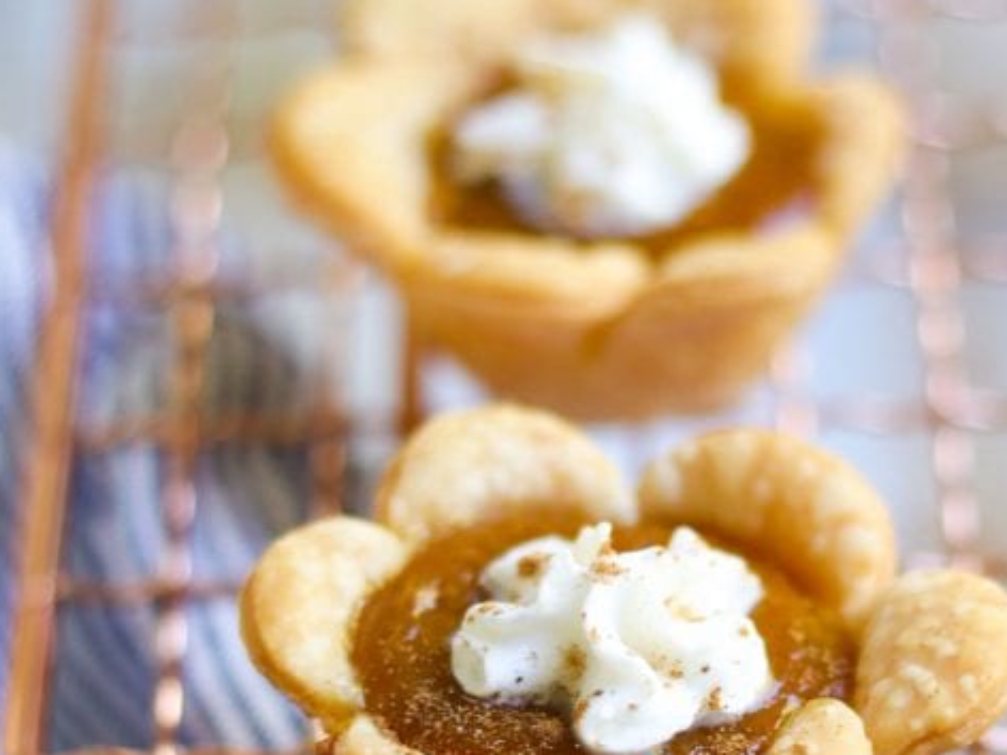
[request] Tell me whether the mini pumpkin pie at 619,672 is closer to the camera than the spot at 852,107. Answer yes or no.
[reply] yes
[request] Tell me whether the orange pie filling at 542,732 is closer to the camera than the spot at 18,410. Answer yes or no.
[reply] yes
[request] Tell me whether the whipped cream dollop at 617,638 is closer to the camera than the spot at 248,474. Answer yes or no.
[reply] yes
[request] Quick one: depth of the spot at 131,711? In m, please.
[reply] 0.334 m
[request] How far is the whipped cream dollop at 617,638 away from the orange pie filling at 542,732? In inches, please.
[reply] 0.4 in
